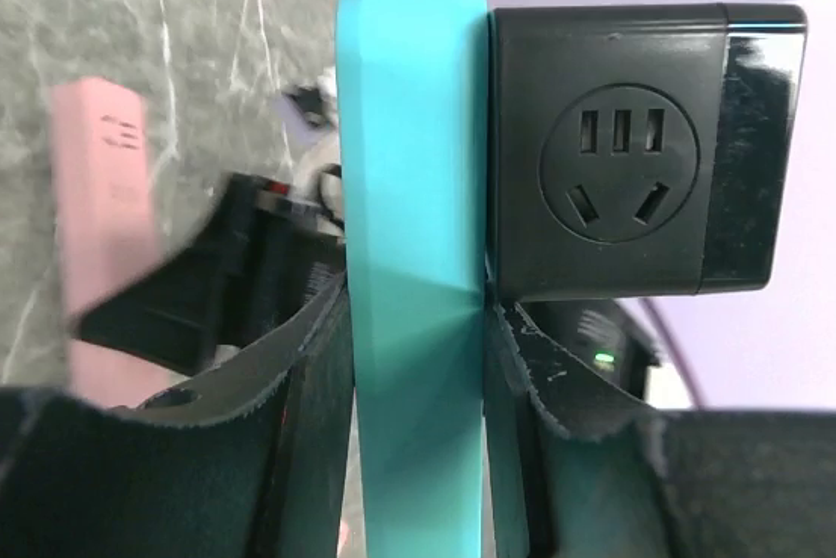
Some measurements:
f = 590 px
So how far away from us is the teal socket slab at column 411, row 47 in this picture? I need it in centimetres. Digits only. 11.5
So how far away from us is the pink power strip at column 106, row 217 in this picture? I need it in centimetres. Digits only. 31.8
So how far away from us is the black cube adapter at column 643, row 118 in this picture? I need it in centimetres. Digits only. 11.7
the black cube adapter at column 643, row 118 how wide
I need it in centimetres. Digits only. 6.0
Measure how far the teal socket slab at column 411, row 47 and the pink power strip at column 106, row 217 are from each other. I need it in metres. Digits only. 0.272
